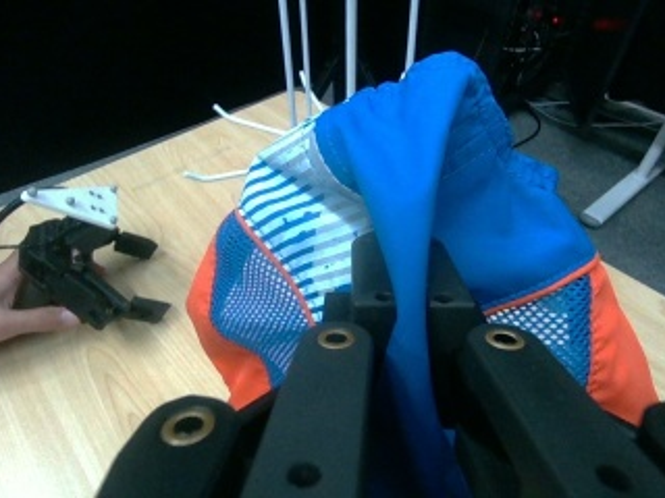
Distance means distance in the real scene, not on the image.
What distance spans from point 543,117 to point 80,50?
1.757 m

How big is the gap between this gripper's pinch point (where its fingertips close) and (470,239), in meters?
0.028

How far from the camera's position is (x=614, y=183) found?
161.3 centimetres

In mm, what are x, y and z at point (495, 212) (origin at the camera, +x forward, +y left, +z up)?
(122, -45, 10)

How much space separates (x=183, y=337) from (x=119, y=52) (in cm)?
121.6

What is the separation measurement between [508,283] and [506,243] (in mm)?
11

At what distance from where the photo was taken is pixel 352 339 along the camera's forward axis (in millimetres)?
72

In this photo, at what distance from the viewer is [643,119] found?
1.921m

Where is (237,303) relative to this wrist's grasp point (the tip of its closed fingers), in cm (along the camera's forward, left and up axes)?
(2.8, 4.2, -0.8)

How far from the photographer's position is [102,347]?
1.438ft

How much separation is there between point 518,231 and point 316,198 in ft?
0.191

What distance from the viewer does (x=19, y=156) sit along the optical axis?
1.337 metres

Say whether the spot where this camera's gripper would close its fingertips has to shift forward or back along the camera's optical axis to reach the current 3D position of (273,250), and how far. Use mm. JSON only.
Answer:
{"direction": "forward", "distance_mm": 22}

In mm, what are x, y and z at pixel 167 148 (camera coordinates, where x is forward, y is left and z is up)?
(673, 243, 149)

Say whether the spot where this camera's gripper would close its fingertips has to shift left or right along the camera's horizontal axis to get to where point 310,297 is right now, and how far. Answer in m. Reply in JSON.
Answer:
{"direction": "left", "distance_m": 0.019}

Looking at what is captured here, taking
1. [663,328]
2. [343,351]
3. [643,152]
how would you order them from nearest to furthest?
[343,351]
[663,328]
[643,152]

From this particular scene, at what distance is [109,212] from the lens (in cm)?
39.7

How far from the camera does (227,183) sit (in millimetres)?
613

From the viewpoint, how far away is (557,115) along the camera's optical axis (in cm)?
194.4

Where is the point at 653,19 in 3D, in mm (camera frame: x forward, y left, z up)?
(1762, -1295, 926)

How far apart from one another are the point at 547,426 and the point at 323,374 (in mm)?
30

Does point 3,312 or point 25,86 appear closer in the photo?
point 3,312

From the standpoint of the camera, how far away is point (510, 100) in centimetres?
198.1

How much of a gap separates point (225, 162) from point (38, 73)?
0.947 m

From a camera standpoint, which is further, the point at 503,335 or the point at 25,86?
the point at 25,86

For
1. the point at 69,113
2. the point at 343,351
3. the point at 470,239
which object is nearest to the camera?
the point at 343,351

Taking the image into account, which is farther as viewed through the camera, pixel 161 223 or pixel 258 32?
pixel 258 32
